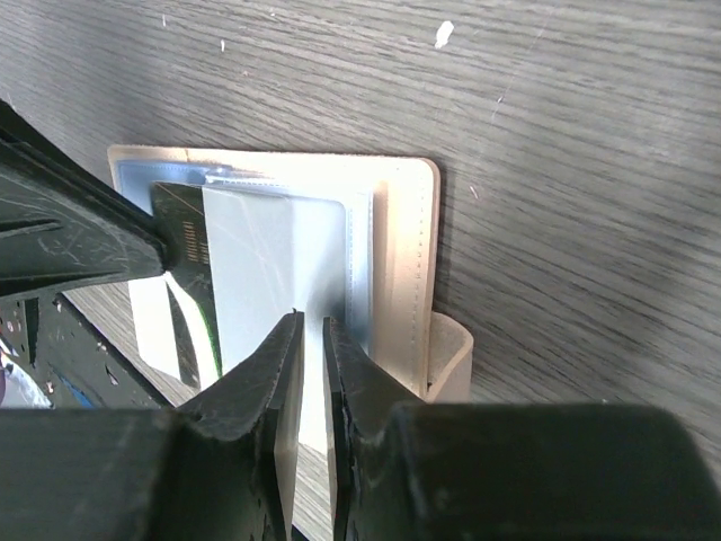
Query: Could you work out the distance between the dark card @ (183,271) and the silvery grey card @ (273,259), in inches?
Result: 1.9 in
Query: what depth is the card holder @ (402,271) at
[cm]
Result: 13.2 cm
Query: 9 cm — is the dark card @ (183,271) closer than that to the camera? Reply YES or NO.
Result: NO
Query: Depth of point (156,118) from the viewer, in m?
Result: 0.189 m
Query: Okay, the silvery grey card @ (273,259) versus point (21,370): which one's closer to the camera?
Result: The silvery grey card @ (273,259)
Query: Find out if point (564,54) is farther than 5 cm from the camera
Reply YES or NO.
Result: YES
